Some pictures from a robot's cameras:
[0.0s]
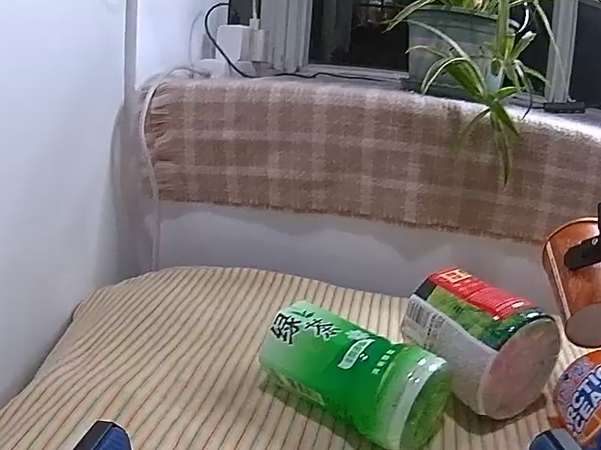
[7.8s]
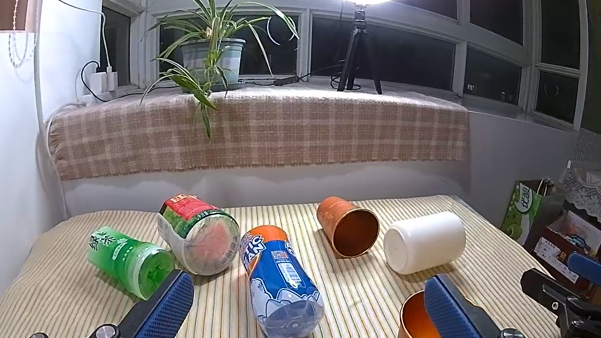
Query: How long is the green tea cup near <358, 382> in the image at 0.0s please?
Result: 0.124 meters
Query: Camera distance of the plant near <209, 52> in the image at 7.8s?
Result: 0.397 meters
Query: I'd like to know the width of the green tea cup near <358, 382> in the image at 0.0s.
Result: 0.058 meters
